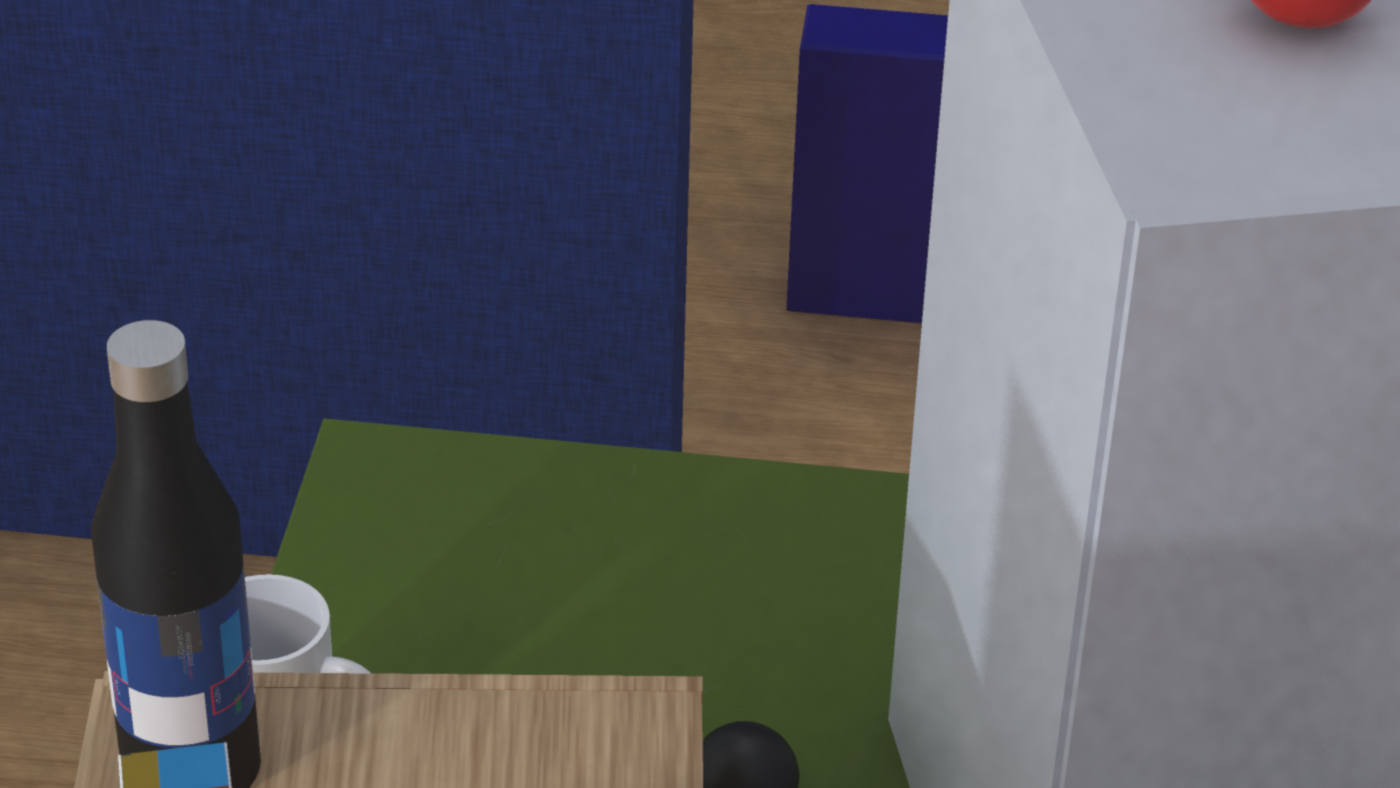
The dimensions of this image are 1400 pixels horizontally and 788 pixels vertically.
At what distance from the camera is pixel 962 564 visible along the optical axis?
58.79 inches

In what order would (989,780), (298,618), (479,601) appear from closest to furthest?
(989,780), (298,618), (479,601)

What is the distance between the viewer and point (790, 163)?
3.737m

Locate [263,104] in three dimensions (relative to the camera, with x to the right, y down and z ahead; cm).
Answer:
(-38.9, -25.8, 282.8)

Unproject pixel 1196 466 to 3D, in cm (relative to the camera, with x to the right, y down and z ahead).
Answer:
(19.6, 2.9, 125.5)

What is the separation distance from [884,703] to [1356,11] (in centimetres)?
56.6

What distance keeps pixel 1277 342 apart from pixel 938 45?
210.4 centimetres

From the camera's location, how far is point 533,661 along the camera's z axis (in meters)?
1.726

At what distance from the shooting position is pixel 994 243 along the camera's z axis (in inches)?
54.22

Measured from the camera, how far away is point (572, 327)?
2944mm

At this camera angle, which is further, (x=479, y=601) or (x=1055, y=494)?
(x=479, y=601)

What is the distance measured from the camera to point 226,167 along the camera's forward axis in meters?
2.877

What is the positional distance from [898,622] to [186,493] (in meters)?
0.501

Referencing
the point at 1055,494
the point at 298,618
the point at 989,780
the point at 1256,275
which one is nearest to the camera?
the point at 1256,275

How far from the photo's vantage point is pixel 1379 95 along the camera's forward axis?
124.9 centimetres

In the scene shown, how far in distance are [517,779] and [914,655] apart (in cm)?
30.9

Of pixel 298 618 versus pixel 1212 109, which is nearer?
pixel 1212 109

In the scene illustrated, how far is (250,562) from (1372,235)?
210.5 centimetres

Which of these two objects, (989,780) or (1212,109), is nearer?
(1212,109)

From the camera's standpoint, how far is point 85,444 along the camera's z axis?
10.191 ft

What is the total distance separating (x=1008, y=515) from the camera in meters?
1.397

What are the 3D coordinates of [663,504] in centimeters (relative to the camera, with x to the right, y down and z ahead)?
(-2.1, 6.4, 183.1)

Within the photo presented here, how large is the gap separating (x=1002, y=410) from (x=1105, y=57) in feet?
0.625
